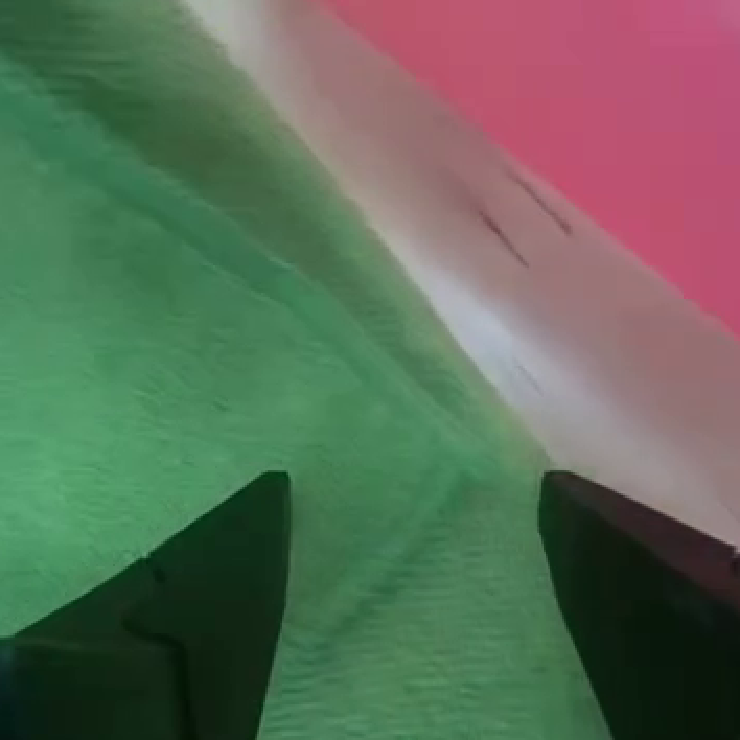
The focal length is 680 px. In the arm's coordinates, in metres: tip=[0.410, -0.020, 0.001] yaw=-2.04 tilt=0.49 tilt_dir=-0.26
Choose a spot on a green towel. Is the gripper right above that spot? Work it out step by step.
Green towel: at (53, 310)
Going straight down, the gripper lands at: (417, 489)
Error right in the picture ≈ -0.071 m
Error up in the picture ≈ 0.034 m
Picture right, in the arm's axes = (cos(yaw), sin(yaw)) = (cos(-2.04), sin(-2.04)) = (-0.452, -0.892)
Picture up, in the arm's axes = (-sin(yaw), cos(yaw)) = (0.892, -0.452)
Move = error right × picture right + error up × picture up = -0.071 × (-0.452, -0.892) + 0.034 × (0.892, -0.452) = (0.062, 0.048) m
New position = tip + move = (0.410, -0.020) + (0.062, 0.048) = (0.472, 0.028) m
Length of the move = √(0.062² + 0.048²) = 0.078 m
Lined up (within 0.02 m)? 0.078 ≥ 0.02, so no
